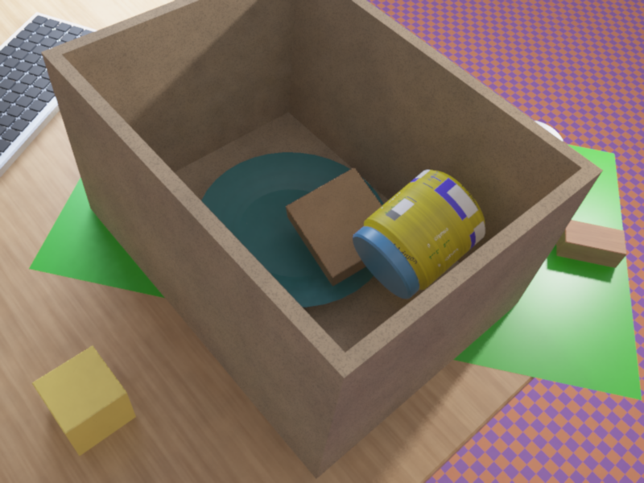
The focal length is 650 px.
Operator: Which is more close to camera, the block at [592, 244] or the jar at [419, 233]?
Robot: jar
Operator: Depth estimate for point [59, 328], please. I need it in m. Leave out the unit.
Robot: 0.661
Operator: How far does point [143, 272] lie from the point of view of this shot? I need it in m. Leave out the unit.
Robot: 0.708
Operator: Find how much deeper point [35, 121] is than point [409, 481] in this image. I need it in m. Leave out the unit.
Robot: 0.207
Operator: What's the depth of the box at [334, 223] in this frame? I need it in m. Leave out the unit.
Robot: 0.692
Operator: Find the depth of point [59, 374]. I need it in m. Leave out the unit.
Robot: 0.571
